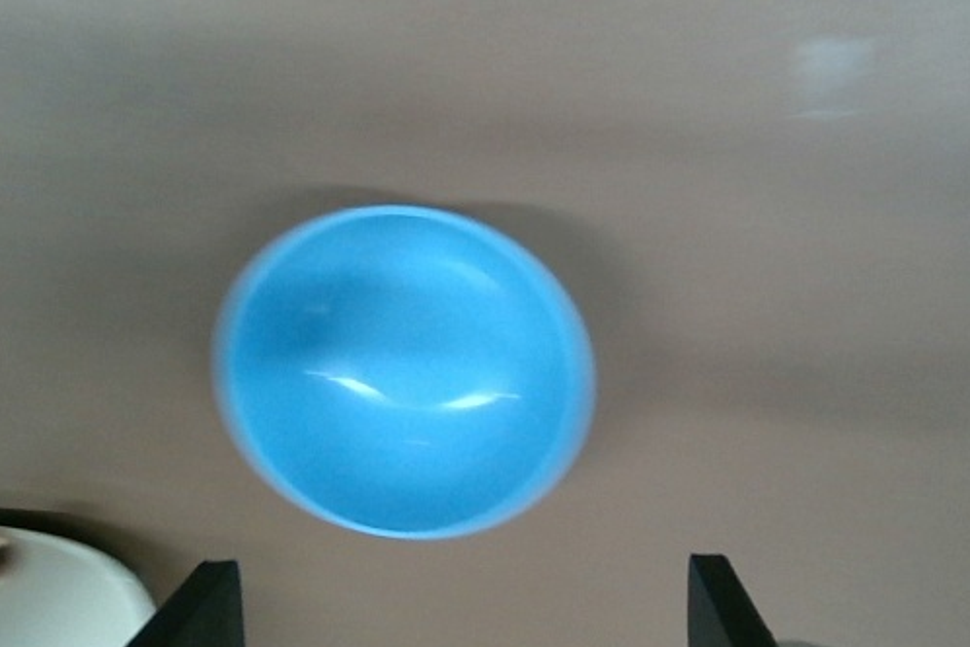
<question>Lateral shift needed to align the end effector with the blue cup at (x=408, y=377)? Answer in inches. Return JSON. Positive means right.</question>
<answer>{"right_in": -1.5}</answer>
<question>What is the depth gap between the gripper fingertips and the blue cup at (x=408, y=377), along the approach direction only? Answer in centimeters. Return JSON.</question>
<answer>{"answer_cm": 16.5}</answer>
